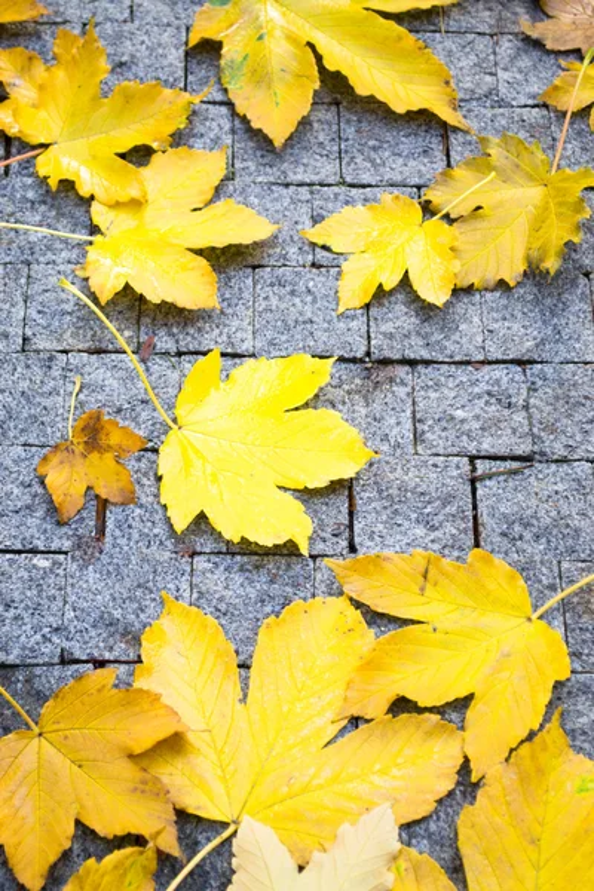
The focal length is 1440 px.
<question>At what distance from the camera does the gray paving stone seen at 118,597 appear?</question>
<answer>About 116.1 cm.</answer>
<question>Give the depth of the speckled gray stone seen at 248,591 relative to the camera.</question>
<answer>116.5 cm.</answer>
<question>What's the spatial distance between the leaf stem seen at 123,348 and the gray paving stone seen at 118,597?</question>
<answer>About 21.5 cm.</answer>
